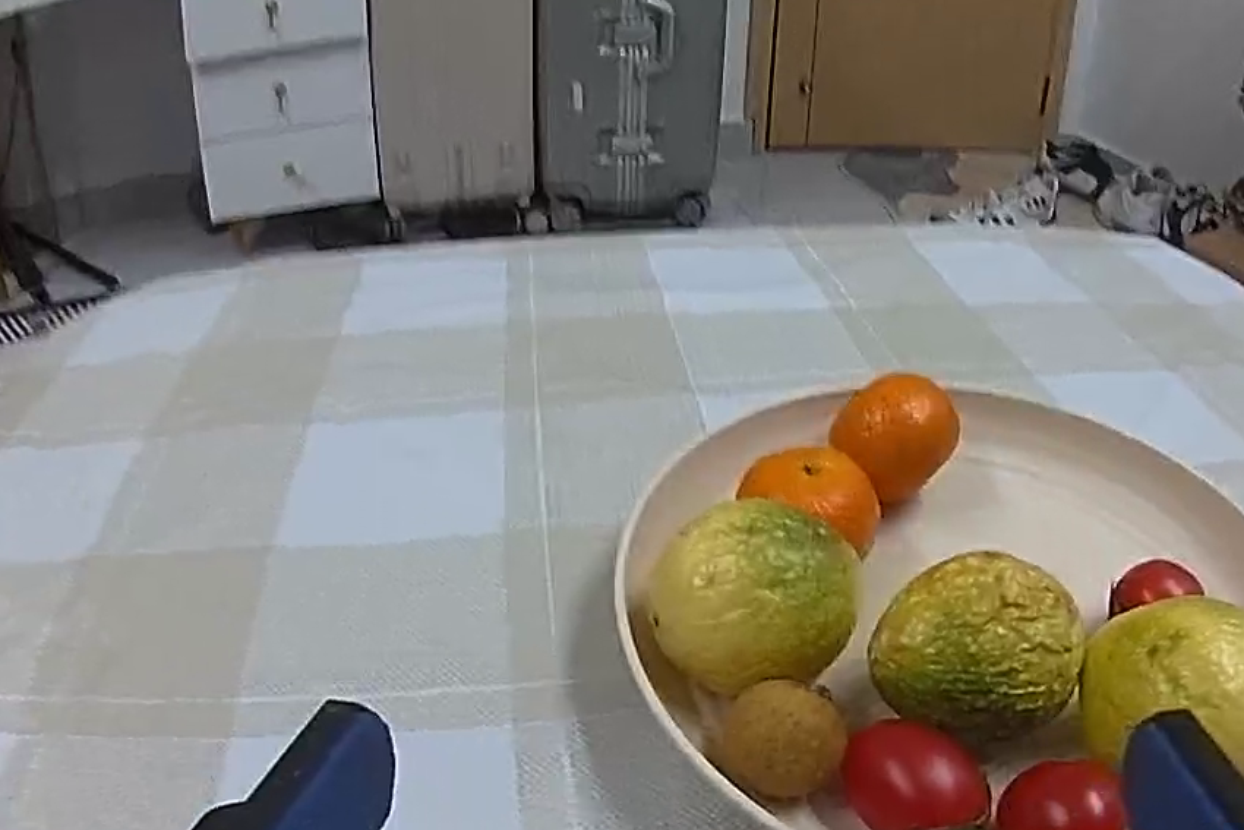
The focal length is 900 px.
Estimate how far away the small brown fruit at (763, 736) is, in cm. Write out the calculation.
Real size ~ 3.4 cm
Edge pixels: (718, 721), (842, 762)
Size in the image = sqrt((842 - 718)**2 + (762 - 721)**2) = 131 px
Distance = focal length * real size / size in the image = 900 * 3.4 / 131 = 23.4 cm
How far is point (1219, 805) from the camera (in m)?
0.08
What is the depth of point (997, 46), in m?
2.64
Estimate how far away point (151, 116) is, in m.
1.98
